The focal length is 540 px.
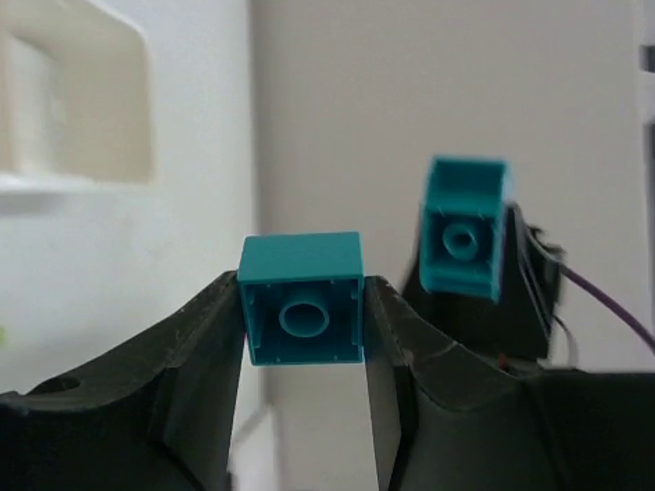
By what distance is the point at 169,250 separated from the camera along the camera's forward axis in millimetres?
482

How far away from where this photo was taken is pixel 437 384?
0.075 metres

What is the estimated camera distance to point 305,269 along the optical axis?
0.133 metres

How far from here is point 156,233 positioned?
459 mm

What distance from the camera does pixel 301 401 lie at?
80.6cm

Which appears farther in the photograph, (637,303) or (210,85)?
(637,303)

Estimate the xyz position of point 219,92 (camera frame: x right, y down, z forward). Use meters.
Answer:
(-0.122, -0.175, 0.613)

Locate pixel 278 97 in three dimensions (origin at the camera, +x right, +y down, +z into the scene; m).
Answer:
(-0.073, -0.218, 0.794)

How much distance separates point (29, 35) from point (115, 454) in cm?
31.0

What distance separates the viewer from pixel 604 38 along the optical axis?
737mm

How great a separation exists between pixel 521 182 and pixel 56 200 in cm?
61.4

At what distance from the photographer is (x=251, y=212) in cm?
72.5

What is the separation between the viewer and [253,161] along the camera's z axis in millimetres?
736

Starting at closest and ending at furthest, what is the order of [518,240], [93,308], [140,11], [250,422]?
[518,240]
[93,308]
[140,11]
[250,422]

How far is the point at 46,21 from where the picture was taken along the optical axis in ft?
0.919

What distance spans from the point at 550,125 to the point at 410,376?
2.486ft

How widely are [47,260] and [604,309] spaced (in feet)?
2.311

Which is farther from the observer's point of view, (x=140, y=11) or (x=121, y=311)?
(x=140, y=11)

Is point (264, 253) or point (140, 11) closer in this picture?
point (264, 253)

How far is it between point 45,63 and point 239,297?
0.264 m

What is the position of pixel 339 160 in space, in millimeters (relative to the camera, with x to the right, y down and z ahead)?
(17, -124, 785)

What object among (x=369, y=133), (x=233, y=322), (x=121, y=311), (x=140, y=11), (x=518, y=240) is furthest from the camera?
(x=369, y=133)

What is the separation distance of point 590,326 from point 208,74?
0.604 meters
